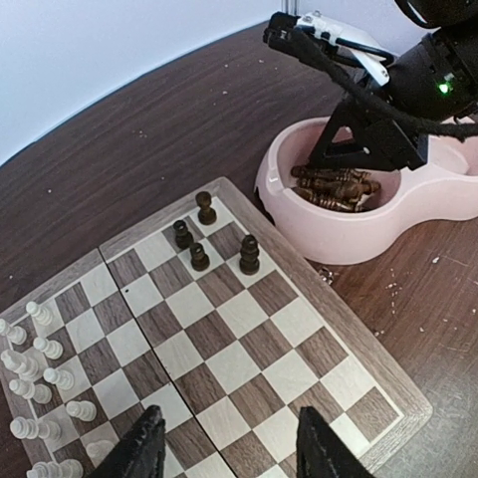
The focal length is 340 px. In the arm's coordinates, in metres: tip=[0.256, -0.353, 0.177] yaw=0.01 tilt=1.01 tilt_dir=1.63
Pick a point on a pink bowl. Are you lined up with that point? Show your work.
Pink bowl: at (452, 188)
Going straight down, the gripper lands at: (247, 435)
Gap right in the picture: about 0.210 m
Gap up in the picture: about 0.198 m
Picture right, in the arm's axes = (cos(yaw), sin(yaw)) = (cos(0.01), sin(0.01)) = (1.000, 0.010)
Picture up, in the arm's axes = (-sin(yaw), cos(yaw)) = (-0.010, 1.000)
Move = gap right * picture right + gap up * picture up = 0.210 * (1.000, 0.010) + 0.198 * (-0.010, 1.000) = (0.208, 0.200) m
New position = tip + move = (0.256, -0.353) + (0.208, 0.200) = (0.464, -0.153) m
Length of the move = sqrt(0.208^2 + 0.200^2) = 0.289 m
Lined up (within 0.02 m)? 0.289 >= 0.02, so no
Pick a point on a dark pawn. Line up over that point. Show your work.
Dark pawn: at (206, 214)
Going straight down, the gripper lands at: (247, 435)
Gap right in the picture: about -0.033 m
Gap up in the picture: about 0.179 m
Picture right, in the arm's axes = (cos(yaw), sin(yaw)) = (cos(0.01), sin(0.01)) = (1.000, 0.010)
Picture up, in the arm's axes = (-sin(yaw), cos(yaw)) = (-0.010, 1.000)
Move = gap right * picture right + gap up * picture up = -0.033 * (1.000, 0.010) + 0.179 * (-0.010, 1.000) = (-0.035, 0.179) m
New position = tip + move = (0.256, -0.353) + (-0.035, 0.179) = (0.221, -0.174) m
Length of the move = sqrt((-0.035)^2 + 0.179^2) = 0.182 m
Lined up before moving (within 0.02 m)? 0.182 >= 0.02, so no
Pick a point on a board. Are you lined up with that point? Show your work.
Board: at (220, 346)
Going straight down, the gripper lands at: (247, 435)
Gap right in the picture: about -0.019 m
Gap up in the picture: about 0.066 m
Picture right, in the arm's axes = (cos(yaw), sin(yaw)) = (cos(0.01), sin(0.01)) = (1.000, 0.010)
Picture up, in the arm's axes = (-sin(yaw), cos(yaw)) = (-0.010, 1.000)
Move = gap right * picture right + gap up * picture up = -0.019 * (1.000, 0.010) + 0.066 * (-0.010, 1.000) = (-0.020, 0.066) m
New position = tip + move = (0.256, -0.353) + (-0.020, 0.066) = (0.236, -0.287) m
Length of the move = sqrt((-0.020)^2 + 0.066^2) = 0.069 m
Lined up (within 0.02 m)? 0.069 >= 0.02, so no
